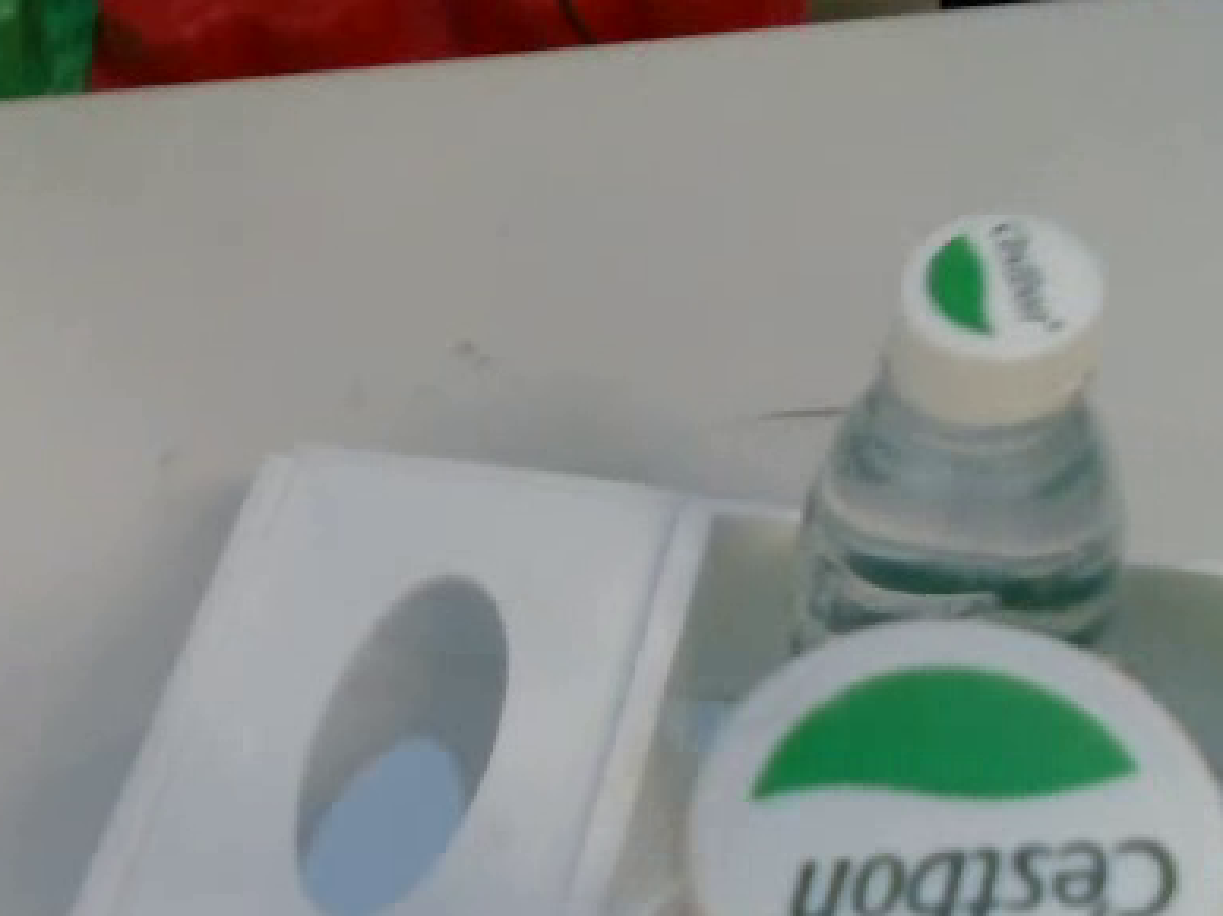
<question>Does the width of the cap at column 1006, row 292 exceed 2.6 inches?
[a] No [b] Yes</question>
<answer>a</answer>
